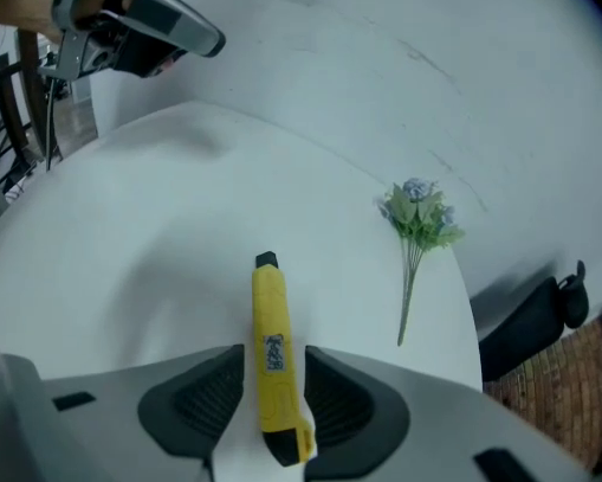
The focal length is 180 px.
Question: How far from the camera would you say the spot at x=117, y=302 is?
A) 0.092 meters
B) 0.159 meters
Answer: A

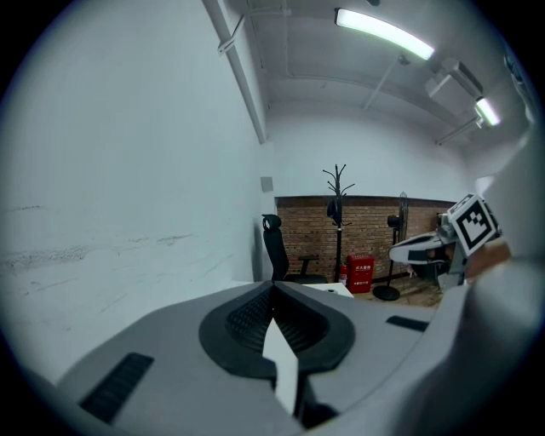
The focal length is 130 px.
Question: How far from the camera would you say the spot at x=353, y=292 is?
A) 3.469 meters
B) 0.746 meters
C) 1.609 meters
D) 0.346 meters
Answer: C

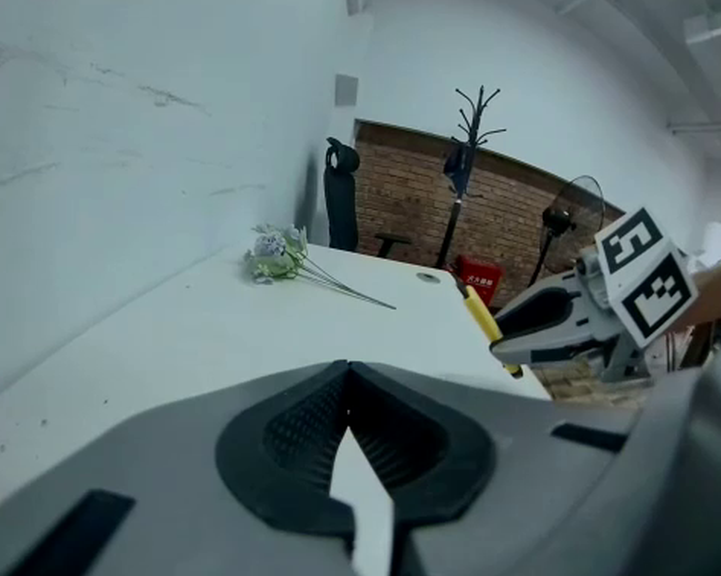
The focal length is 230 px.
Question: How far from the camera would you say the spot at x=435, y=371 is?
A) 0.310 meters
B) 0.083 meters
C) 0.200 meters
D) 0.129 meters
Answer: A

